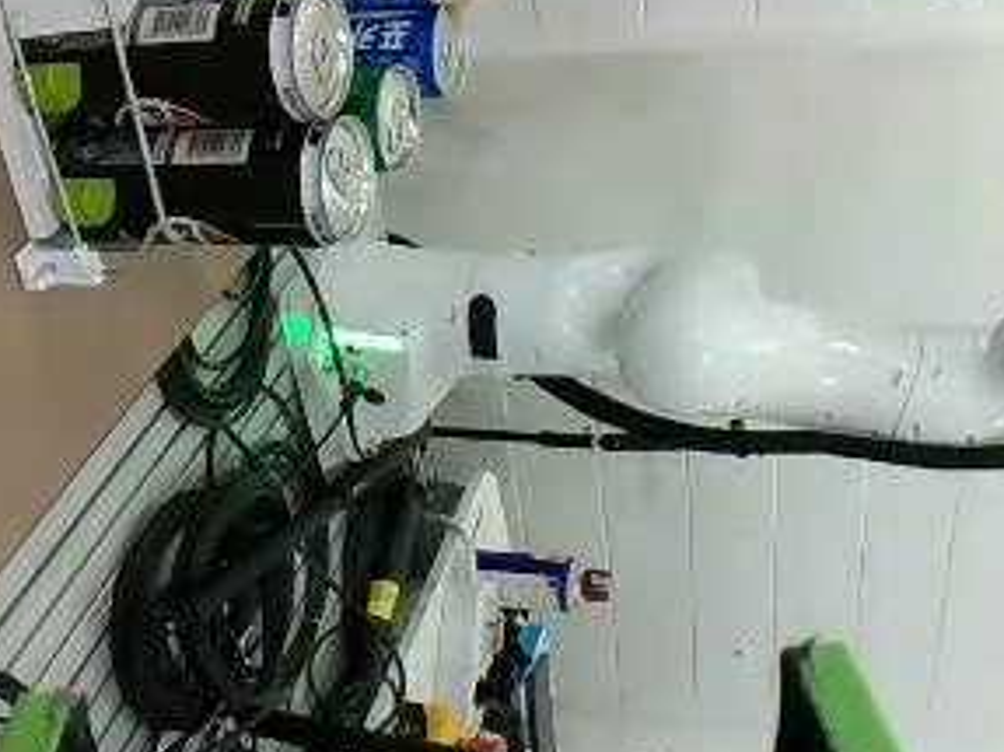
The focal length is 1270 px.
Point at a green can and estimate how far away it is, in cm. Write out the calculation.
Location: (383, 99)
Edge pixels: (383, 68), (383, 169)
Apparent span = 169 - 68 = 101 px
Actual span: about 4.6 cm
Depth = focal length * actual span / apparent span = 1270 * 4.6 / 101 = 57.8 cm
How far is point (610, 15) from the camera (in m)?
2.131
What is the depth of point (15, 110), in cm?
51.4
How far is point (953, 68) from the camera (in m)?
1.949
